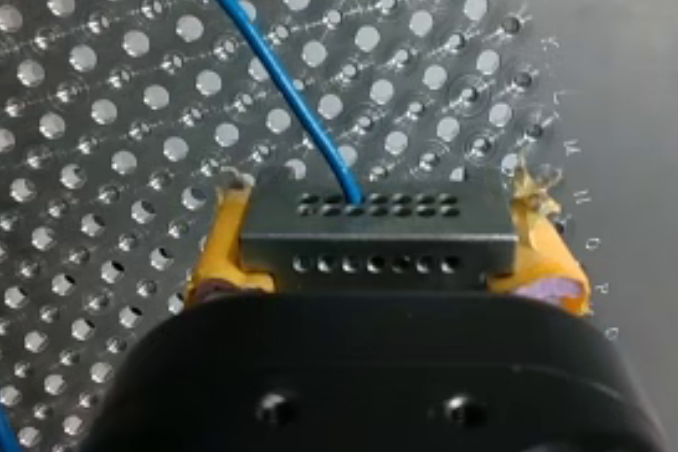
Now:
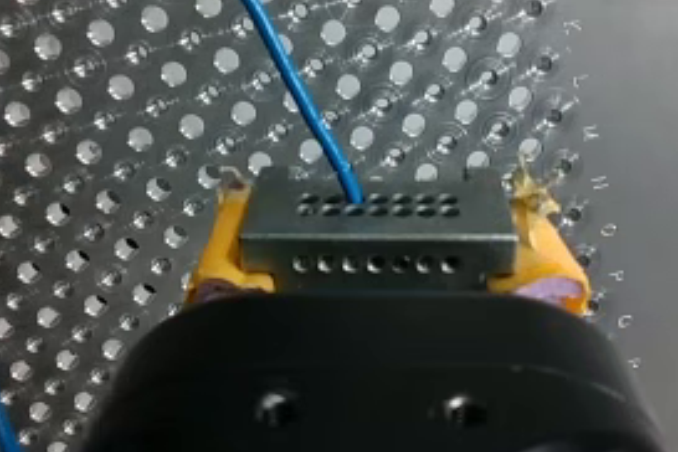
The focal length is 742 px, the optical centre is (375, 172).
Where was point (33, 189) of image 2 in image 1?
[19, 214]
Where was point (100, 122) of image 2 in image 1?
[84, 147]
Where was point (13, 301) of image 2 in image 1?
[1, 326]
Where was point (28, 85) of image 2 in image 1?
[12, 111]
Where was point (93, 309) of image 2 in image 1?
[80, 332]
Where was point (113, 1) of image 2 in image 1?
[94, 26]
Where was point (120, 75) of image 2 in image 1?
[103, 100]
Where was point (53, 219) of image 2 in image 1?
[38, 244]
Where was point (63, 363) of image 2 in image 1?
[51, 388]
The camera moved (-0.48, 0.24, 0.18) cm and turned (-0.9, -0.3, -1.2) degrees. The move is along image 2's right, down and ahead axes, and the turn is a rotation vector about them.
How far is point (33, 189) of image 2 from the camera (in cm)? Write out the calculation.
Same point in image 1: (19, 214)
Lens distortion: small
Corrected for the turn = (19, 214) rotated by (0.9, 0.3, 1.2) degrees = (23, 195)
Shift in x = 23 - 33 = -10 px
Pixels from centre = 23 - 375 = -352 px
Depth = (focal length × move right - pixels from centre × move ahead) / shift = (742 × (-0.48) - (-352) × 0.18) / (-10) = (-356.16 - (-63.36)) / (-10) = -292.8 / (-10) = 29.3 cm
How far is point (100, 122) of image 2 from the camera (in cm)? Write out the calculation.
Same point in image 1: (84, 147)
Lens distortion: small
Corrected for the turn = (84, 147) rotated by (0.9, 0.3, 1.2) degrees = (89, 129)
Shift in x = 89 - 100 = -11 px
Pixels from centre = 89 - 375 = -286 px
Depth = (focal length × move right - pixels from centre × move ahead) / shift = (742 × (-0.48) - (-286) × 0.18) / (-11) = (-356.16 - (-51.48)) / (-11) = -304.68 / (-11) = 27.7 cm
